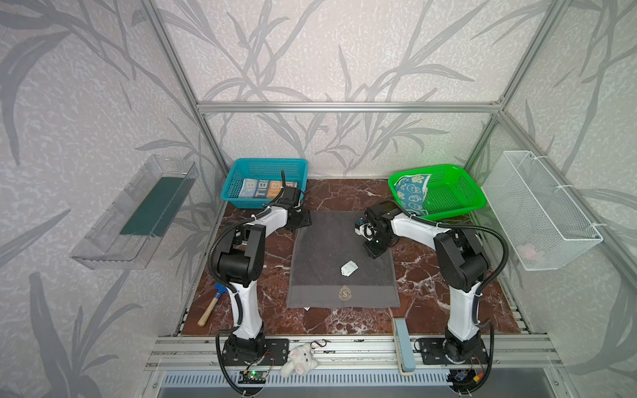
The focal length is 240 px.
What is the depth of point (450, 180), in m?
1.19
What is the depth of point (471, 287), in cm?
55.1
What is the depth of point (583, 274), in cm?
67.4
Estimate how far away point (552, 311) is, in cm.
76.8
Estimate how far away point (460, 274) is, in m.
0.52
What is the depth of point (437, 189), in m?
1.19
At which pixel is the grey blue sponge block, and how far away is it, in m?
(407, 355), 0.698 m
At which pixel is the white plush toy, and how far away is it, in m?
(301, 359), 0.707 m
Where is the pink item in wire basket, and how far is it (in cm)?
(528, 251), 73.8 cm
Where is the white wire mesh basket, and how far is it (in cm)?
(544, 225), 64.5 cm
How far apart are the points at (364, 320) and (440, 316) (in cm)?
26.0
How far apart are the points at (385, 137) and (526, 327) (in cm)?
87.4
